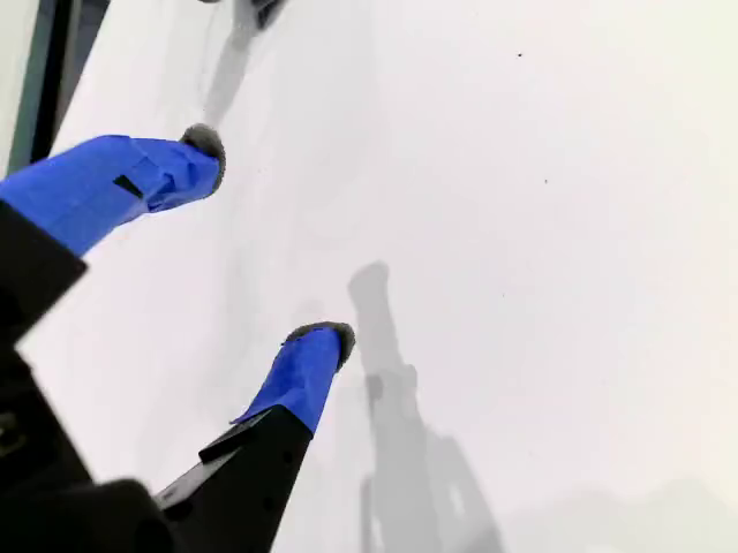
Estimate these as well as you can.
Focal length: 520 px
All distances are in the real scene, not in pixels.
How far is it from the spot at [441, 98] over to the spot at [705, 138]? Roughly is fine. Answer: ~72 mm
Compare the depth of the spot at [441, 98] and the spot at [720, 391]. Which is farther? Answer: the spot at [441, 98]
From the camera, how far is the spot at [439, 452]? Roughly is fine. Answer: ~142 mm
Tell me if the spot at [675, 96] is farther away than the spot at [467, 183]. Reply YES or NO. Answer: NO
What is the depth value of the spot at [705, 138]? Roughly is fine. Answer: ~112 mm
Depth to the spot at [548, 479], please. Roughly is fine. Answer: ~122 mm
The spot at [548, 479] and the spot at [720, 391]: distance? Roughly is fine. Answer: ~42 mm
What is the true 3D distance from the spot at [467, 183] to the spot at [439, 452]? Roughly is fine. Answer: ~75 mm
